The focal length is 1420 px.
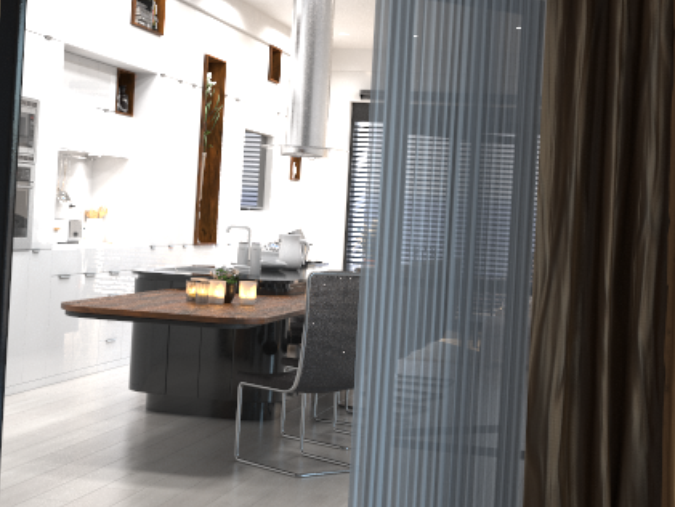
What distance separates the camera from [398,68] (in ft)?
14.4

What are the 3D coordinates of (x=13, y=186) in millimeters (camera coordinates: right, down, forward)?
(-1130, -232, 4905)

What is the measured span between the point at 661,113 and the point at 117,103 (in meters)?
7.84

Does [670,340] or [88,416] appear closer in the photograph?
[670,340]

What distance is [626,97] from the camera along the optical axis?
420cm

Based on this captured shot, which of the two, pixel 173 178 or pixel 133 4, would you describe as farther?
pixel 173 178

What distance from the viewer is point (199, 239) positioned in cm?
1358

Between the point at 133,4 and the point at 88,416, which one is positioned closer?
the point at 88,416

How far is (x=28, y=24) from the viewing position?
915 centimetres

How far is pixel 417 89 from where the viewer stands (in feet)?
14.4

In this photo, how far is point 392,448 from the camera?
438 cm

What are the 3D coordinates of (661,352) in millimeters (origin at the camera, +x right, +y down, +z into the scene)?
(933, 283, 4168)

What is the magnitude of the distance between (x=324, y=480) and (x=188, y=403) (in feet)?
6.77

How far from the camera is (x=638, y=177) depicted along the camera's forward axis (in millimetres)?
4150

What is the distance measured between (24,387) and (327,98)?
142 inches

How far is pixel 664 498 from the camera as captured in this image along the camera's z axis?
4.15 metres

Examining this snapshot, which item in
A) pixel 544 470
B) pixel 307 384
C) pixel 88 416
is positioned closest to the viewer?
pixel 544 470

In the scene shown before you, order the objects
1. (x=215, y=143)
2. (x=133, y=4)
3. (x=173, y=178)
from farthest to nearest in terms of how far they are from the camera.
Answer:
(x=215, y=143) → (x=173, y=178) → (x=133, y=4)

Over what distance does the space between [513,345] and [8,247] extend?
1798 mm

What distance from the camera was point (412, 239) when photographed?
14.3ft

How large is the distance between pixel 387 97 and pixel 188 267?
5.54m

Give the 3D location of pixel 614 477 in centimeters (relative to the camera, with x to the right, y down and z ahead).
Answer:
(81, 65, 421)

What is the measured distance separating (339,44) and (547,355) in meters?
13.2
